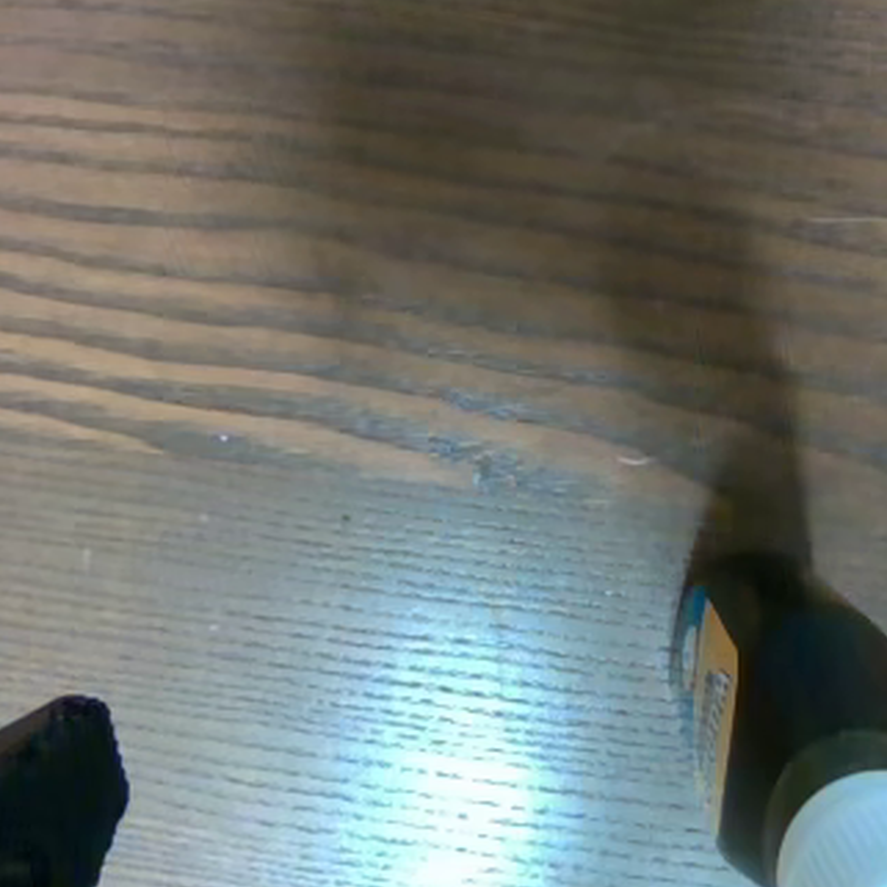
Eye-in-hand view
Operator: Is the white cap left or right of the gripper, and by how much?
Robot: Something like 44mm to the right.
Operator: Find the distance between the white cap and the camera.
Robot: I'd say 108mm.
